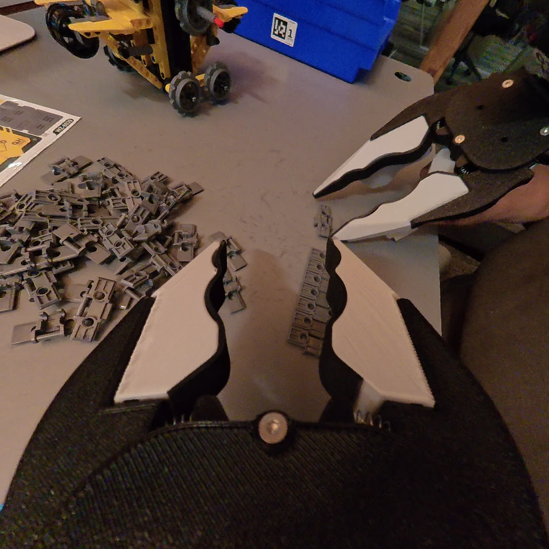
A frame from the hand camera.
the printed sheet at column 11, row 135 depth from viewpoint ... 0.221 m.
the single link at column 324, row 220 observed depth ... 0.239 m.
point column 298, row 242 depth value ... 0.223 m.
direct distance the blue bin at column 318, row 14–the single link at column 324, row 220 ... 0.344 m.
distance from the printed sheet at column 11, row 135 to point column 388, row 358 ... 0.334 m.
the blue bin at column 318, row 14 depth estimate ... 0.353 m.
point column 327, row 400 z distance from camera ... 0.163 m.
